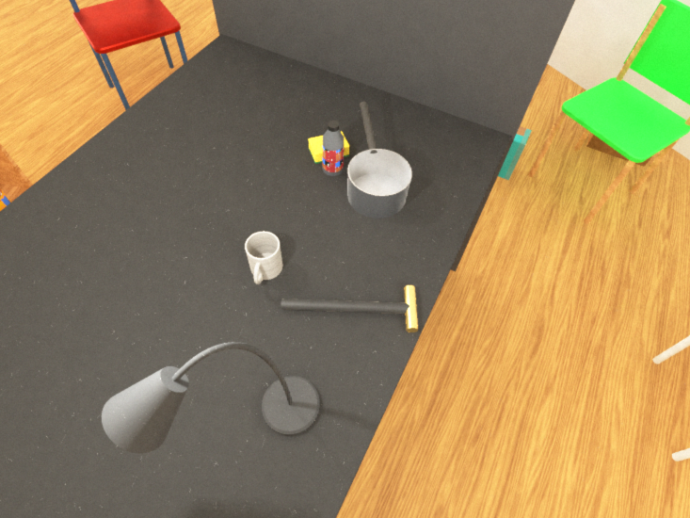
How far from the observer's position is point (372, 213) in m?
1.22

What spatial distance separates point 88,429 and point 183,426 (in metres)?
0.18

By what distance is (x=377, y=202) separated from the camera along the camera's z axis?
46.28 inches

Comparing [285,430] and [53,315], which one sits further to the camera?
[53,315]

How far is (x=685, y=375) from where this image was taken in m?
1.87

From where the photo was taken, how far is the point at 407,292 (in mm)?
1081

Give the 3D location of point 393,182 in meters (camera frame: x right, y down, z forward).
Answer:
(0.138, -0.220, 1.299)

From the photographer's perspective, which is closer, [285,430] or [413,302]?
[285,430]

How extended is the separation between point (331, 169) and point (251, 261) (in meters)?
0.39

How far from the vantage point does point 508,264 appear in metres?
2.14

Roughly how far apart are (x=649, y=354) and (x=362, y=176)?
1513 millimetres

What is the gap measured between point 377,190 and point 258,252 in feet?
1.25

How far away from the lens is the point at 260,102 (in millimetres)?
1480

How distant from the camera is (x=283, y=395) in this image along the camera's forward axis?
94.6 cm

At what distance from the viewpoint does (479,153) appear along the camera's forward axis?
1.38 m

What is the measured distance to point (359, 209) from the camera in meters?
1.23

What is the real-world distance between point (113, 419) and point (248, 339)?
1.538 ft

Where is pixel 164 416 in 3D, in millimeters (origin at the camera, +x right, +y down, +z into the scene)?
(-225, 197, 573)

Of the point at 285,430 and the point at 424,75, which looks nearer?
the point at 285,430

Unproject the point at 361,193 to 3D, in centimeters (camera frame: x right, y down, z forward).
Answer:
(4.4, -16.8, 116.6)

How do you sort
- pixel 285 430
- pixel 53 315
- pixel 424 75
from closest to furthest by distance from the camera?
pixel 285 430 < pixel 53 315 < pixel 424 75

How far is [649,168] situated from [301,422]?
2248 millimetres

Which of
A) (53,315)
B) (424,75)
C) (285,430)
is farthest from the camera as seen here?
(424,75)
